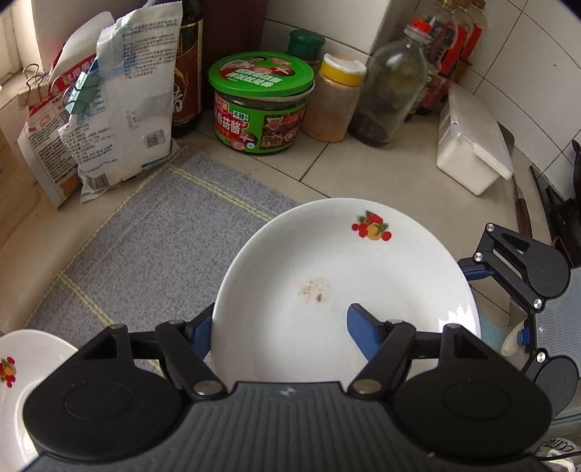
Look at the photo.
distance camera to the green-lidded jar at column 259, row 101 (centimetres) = 21.1
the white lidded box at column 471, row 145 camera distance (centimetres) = 27.1
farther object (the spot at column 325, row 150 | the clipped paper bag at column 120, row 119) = spot at column 325, row 150
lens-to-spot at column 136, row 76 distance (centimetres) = 15.9
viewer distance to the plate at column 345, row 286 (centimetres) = 16.9
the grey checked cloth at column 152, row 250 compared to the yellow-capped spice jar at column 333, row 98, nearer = grey checked cloth
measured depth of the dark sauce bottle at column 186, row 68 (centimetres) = 19.8
